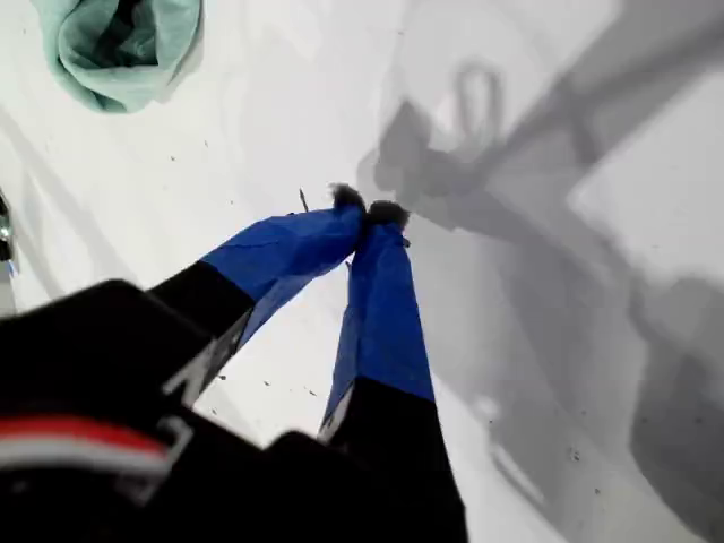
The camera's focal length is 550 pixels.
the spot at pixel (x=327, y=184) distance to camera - 7.7 in
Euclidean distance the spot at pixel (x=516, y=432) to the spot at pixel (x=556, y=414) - 0.7 in
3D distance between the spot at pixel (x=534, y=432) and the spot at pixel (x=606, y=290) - 2.1 in
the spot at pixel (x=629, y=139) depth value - 4.8 in
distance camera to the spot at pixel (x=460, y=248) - 6.4 in
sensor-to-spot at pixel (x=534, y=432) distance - 6.4 in
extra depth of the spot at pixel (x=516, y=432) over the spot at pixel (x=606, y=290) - 1.3 in
